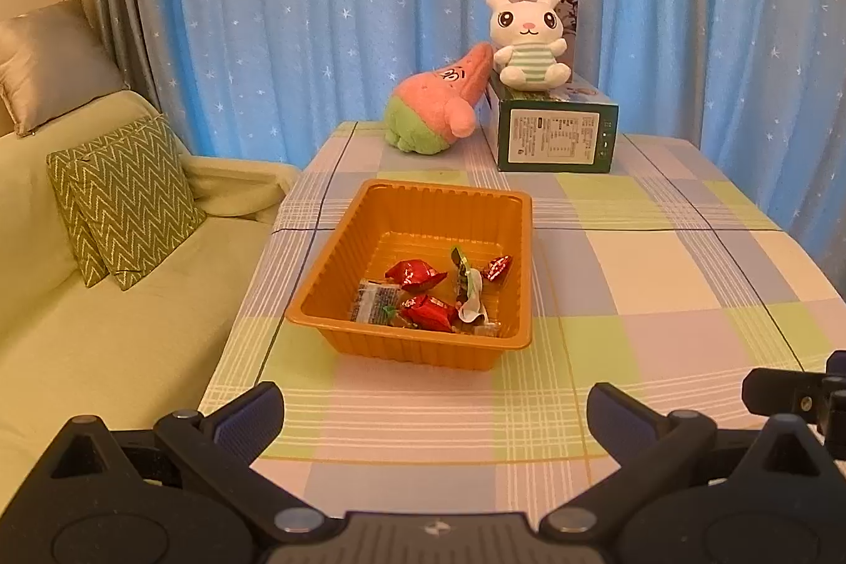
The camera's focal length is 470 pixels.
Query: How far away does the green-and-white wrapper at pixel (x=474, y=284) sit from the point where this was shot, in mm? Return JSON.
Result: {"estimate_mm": 493}
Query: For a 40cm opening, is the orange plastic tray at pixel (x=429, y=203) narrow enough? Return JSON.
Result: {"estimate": true}
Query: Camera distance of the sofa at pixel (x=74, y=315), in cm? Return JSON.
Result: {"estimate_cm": 93.1}
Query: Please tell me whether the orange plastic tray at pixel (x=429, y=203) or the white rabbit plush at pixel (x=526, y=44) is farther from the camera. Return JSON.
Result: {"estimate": "white rabbit plush"}
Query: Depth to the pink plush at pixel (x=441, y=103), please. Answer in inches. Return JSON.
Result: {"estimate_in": 29.9}
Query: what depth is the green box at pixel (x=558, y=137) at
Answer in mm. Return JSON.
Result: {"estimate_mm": 730}
